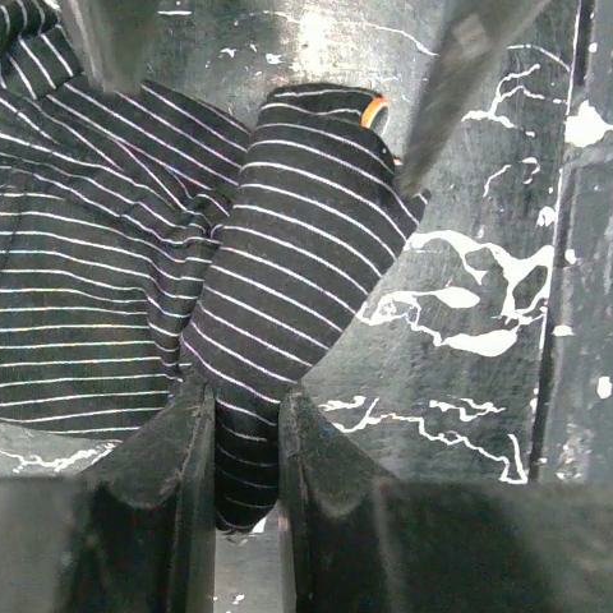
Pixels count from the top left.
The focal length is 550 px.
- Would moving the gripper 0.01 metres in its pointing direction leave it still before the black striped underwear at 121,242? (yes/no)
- yes
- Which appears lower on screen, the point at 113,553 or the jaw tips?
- the point at 113,553
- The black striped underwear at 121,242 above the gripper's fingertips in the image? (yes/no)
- yes
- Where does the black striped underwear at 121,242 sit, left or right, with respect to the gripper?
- left
